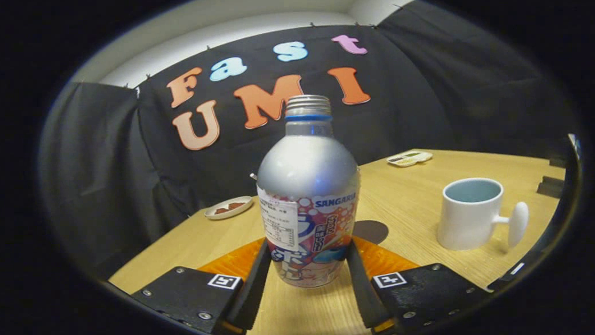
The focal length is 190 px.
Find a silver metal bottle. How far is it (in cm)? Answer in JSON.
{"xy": [307, 189], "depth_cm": 9.1}
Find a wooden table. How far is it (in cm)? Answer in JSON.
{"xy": [424, 189], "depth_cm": 32.5}
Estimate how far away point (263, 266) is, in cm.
10.6
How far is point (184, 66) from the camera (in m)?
0.735
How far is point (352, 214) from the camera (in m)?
0.110
